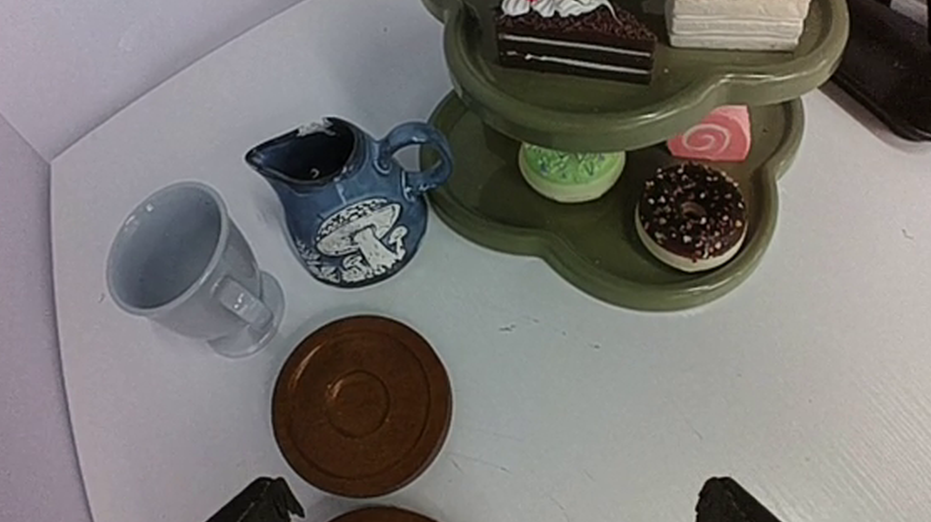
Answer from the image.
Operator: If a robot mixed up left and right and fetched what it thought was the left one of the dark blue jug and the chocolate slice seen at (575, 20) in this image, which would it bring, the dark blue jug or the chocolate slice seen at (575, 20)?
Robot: The chocolate slice.
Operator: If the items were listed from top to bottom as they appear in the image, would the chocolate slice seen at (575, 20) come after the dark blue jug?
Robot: No.
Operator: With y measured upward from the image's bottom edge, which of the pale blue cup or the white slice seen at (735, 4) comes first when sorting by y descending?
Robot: The white slice.
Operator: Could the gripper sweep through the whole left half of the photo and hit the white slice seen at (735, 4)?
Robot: No.
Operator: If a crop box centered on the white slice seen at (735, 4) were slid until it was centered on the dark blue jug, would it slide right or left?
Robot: Left.
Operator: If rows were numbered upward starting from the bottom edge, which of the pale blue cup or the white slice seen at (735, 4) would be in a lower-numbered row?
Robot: The pale blue cup.
